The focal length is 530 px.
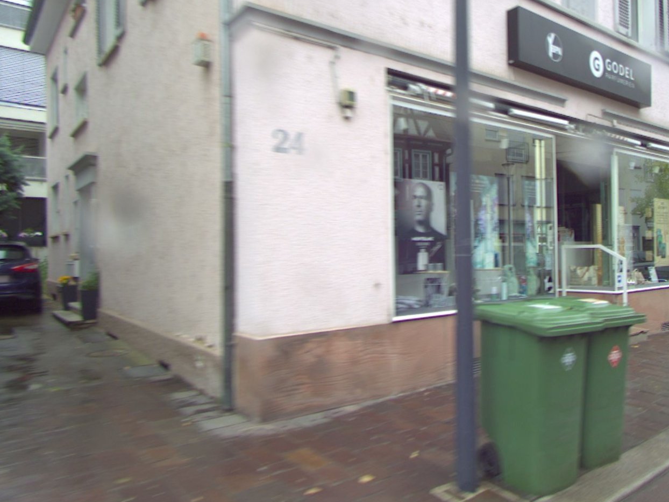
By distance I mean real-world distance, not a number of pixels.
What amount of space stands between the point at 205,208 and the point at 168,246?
4.26 ft

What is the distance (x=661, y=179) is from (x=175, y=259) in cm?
900

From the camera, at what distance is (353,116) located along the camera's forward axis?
5.14 m

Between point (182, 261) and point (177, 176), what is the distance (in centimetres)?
94

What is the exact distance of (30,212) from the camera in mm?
23655

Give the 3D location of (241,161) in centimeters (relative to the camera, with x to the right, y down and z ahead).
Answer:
(-82, -77, 481)

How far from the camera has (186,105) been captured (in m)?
6.04

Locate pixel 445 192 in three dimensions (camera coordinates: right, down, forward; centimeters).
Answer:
(140, -71, 663)

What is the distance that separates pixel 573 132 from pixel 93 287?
8428 mm

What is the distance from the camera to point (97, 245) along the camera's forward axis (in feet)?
33.3

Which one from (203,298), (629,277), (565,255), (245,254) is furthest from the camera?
(565,255)

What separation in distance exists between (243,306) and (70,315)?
722 centimetres

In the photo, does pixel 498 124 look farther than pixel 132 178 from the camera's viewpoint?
No

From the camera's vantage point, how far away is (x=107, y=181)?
9.35 metres

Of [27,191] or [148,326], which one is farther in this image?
[27,191]

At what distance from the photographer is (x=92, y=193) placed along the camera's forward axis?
1021 cm

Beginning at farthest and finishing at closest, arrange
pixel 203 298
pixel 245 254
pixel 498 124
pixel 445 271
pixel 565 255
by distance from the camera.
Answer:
pixel 565 255
pixel 445 271
pixel 498 124
pixel 203 298
pixel 245 254

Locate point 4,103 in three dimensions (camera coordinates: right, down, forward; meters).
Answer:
(-13.32, -5.77, 22.81)

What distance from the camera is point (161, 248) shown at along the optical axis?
6.88 meters

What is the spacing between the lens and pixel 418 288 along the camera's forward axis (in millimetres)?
6846

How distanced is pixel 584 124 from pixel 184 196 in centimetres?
560

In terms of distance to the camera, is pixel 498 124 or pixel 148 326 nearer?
pixel 498 124

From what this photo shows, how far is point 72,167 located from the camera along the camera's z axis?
11333mm
